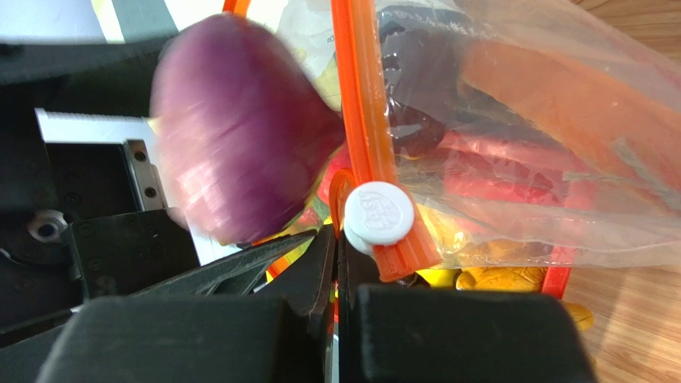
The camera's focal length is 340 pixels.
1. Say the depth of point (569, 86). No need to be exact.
~235 mm.
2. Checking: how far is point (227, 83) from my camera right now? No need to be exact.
~115 mm.
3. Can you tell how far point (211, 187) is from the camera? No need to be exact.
~115 mm.
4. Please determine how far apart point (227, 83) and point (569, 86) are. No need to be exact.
~234 mm.
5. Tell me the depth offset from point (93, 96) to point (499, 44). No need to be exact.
~93 mm.
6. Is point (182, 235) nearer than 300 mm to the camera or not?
Yes.
